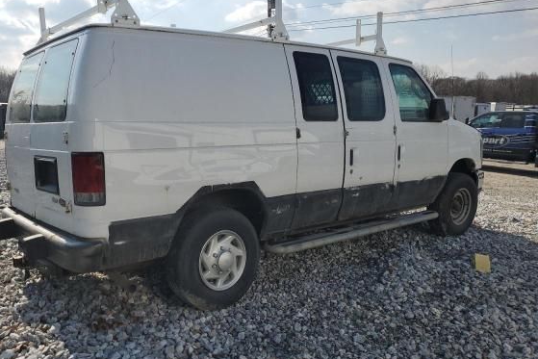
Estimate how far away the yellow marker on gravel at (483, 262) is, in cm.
530.5
